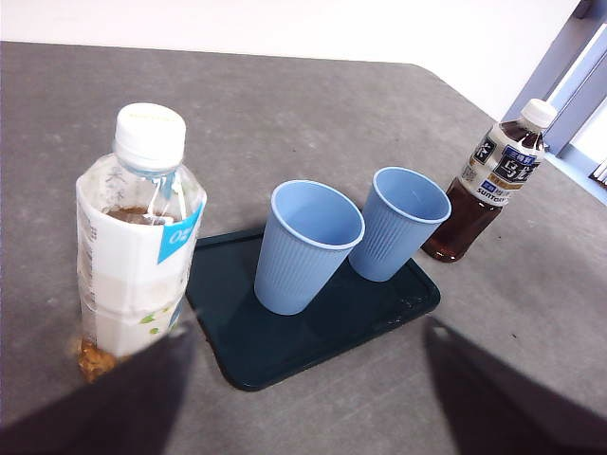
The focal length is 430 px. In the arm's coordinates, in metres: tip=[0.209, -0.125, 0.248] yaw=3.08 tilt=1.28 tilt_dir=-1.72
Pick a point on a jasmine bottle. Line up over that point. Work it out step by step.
Jasmine bottle: at (134, 238)
Where the gripper would land: below the picture
Gap right in the picture ≈ -0.073 m
Gap up in the picture ≈ 0.082 m
Picture right, in the arm's axes = (cos(yaw), sin(yaw)) = (cos(3.08), sin(3.08)) = (-0.998, 0.062)
Picture up, in the arm's axes = (-sin(yaw), cos(yaw)) = (-0.062, -0.998)
Move = gap right × picture right + gap up × picture up = -0.073 × (-0.998, 0.062) + 0.082 × (-0.062, -0.998) = (0.068, -0.086) m
Target = tip + move = (0.209, -0.125) + (0.068, -0.086) = (0.277, -0.211) m
Distance to move = √(0.068² + (-0.086)²) = 0.110 m
Lined up before moving (within 0.02 m)? 0.110 ≥ 0.02, so no
